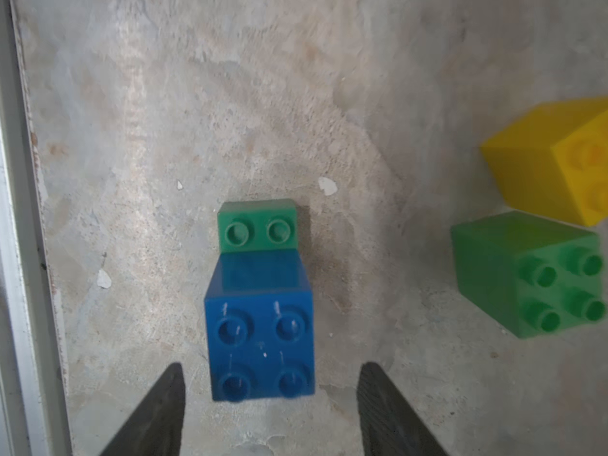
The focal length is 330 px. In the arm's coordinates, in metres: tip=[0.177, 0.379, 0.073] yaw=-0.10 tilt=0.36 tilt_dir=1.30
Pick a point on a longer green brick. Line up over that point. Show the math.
Longer green brick: pixel (258, 226)
Where the gripper would land: (276, 372)
Error right in the picture ≈ -0.005 m
Error up in the picture ≈ 0.033 m
Picture right, in the arm's axes = (cos(yaw), sin(yaw)) = (cos(-0.10), sin(-0.10)) = (0.995, -0.100)
Picture up, in the arm's axes = (-sin(yaw), cos(yaw)) = (0.100, 0.995)
Move = error right × picture right + error up × picture up = -0.005 × (0.995, -0.100) + 0.033 × (0.100, 0.995) = (-0.002, 0.033) m
Goal = tip + move = (0.177, 0.379) + (-0.002, 0.033) = (0.175, 0.412) m
Length of the move = √((-0.002)² + 0.033²) = 0.033 m
Lined up before the move (within 0.02 m)? 0.033 ≥ 0.02, so no
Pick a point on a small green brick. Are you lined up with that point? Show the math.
Small green brick: pixel (527, 272)
Where the gripper would land: (276, 372)
Error right in the picture ≈ 0.089 m
Error up in the picture ≈ 0.021 m
Picture right, in the arm's axes = (cos(yaw), sin(yaw)) = (cos(-0.10), sin(-0.10)) = (0.995, -0.100)
Picture up, in the arm's axes = (-sin(yaw), cos(yaw)) = (0.100, 0.995)
Move = error right × picture right + error up × picture up = 0.089 × (0.995, -0.100) + 0.021 × (0.100, 0.995) = (0.091, 0.012) m
Goal = tip + move = (0.177, 0.379) + (0.091, 0.012) = (0.268, 0.391) m
Length of the move = √(0.091² + 0.012²) = 0.092 m
Lined up (within 0.02 m)? 0.092 ≥ 0.02, so no
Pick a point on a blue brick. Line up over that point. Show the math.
Blue brick: pixel (260, 337)
Where the gripper would land: (276, 372)
Error right in the picture ≈ -0.005 m
Error up in the picture ≈ 0.010 m
Picture right, in the arm's axes = (cos(yaw), sin(yaw)) = (cos(-0.10), sin(-0.10)) = (0.995, -0.100)
Picture up, in the arm's axes = (-sin(yaw), cos(yaw)) = (0.100, 0.995)
Move = error right × picture right + error up × picture up = -0.005 × (0.995, -0.100) + 0.010 × (0.100, 0.995) = (-0.004, 0.010) m
Goal = tip + move = (0.177, 0.379) + (-0.004, 0.010) = (0.173, 0.389) m
Length of the move = √((-0.004)² + 0.010²) = 0.011 m
Lined up before the move (within 0.02 m)? 0.011 < 0.02, so yes
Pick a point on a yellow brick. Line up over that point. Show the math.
Yellow brick: pixel (575, 155)
Where the gripper would land: (276, 372)
Error right in the picture ≈ 0.101 m
Error up in the picture ≈ 0.059 m
Picture right, in the arm's axes = (cos(yaw), sin(yaw)) = (cos(-0.10), sin(-0.10)) = (0.995, -0.100)
Picture up, in the arm's axes = (-sin(yaw), cos(yaw)) = (0.100, 0.995)
Move = error right × picture right + error up × picture up = 0.101 × (0.995, -0.100) + 0.059 × (0.100, 0.995) = (0.106, 0.049) m
Goal = tip + move = (0.177, 0.379) + (0.106, 0.049) = (0.283, 0.428) m
Length of the move = √(0.106² + 0.049²) = 0.117 m
Lined up before the move (within 0.02 m)? 0.117 ≥ 0.02, so no
